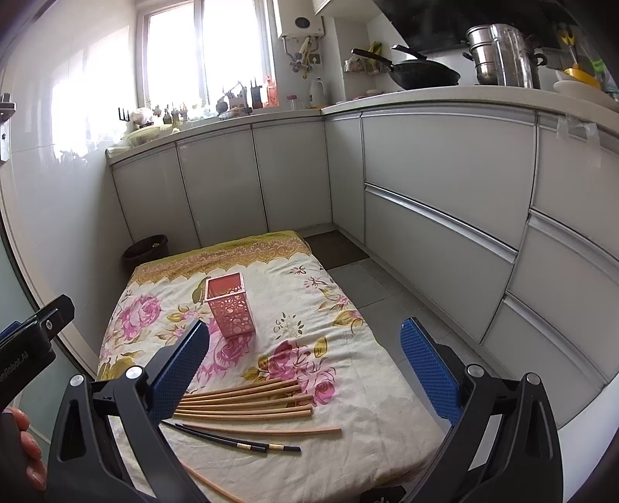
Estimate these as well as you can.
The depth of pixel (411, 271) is 84.6 centimetres.
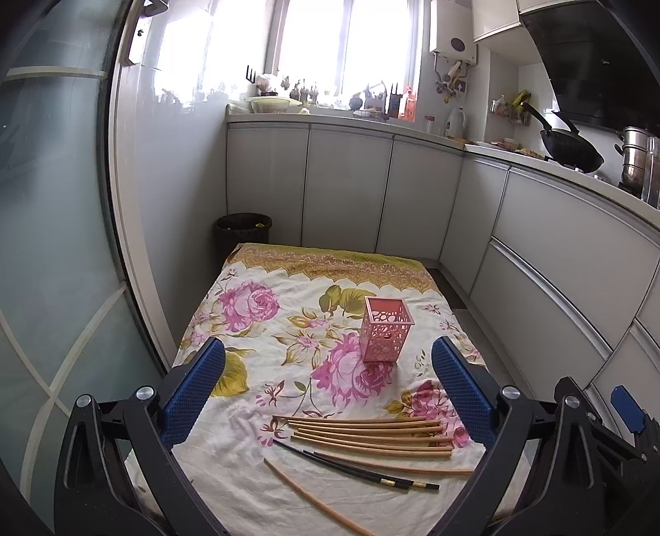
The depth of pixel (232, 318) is 50.8 centimetres.
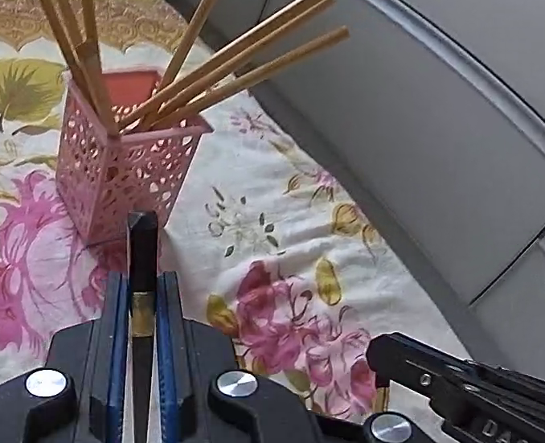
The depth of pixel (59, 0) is 24.3 centimetres.
